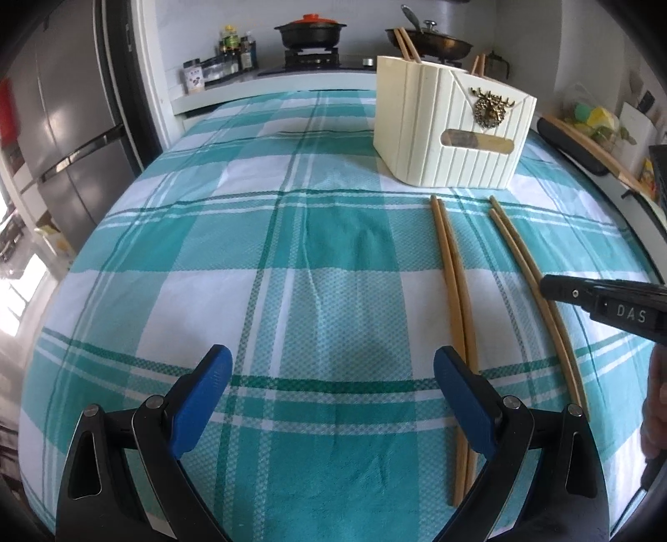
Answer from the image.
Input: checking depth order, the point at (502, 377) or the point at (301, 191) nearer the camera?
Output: point at (502, 377)
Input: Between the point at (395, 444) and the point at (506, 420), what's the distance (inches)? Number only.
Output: 2.5
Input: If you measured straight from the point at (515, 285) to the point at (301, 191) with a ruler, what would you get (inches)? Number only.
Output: 8.0
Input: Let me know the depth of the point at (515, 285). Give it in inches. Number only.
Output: 6.3
